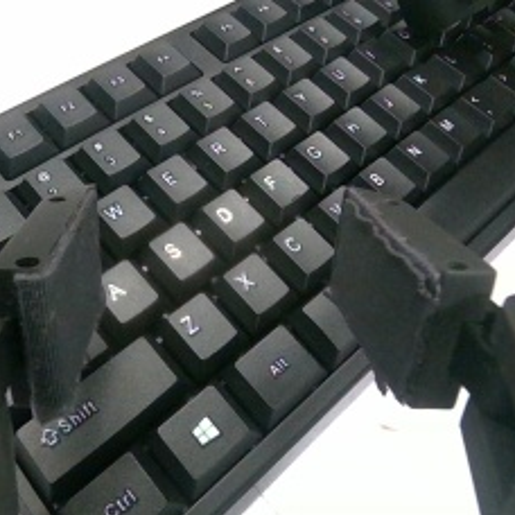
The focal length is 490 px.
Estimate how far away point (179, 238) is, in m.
0.13
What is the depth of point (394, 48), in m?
0.18
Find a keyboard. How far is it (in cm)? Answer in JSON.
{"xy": [285, 102], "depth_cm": 16.1}
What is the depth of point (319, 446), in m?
0.13
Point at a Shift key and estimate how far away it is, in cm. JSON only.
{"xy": [127, 394], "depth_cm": 11.3}
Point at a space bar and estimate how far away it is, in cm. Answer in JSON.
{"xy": [495, 175], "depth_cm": 15.6}
